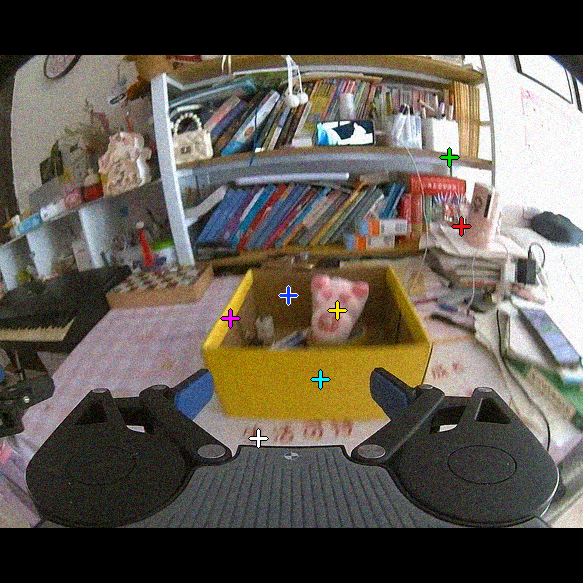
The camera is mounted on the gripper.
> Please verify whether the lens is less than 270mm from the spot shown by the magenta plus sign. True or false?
false
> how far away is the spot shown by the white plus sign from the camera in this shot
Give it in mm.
The depth is 296mm.
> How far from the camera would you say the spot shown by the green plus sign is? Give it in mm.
I'd say 573mm.
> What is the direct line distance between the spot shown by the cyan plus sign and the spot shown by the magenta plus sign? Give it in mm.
Around 148mm, point to point.
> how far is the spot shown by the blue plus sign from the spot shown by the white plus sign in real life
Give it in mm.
That's roughly 238mm.
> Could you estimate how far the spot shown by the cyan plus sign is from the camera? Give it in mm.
The depth is 265mm.
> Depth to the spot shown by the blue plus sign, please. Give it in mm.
The depth is 453mm.
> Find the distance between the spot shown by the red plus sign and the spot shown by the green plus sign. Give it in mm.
They're about 212mm apart.
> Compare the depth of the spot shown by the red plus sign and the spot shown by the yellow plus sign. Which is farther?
The spot shown by the red plus sign is further away.
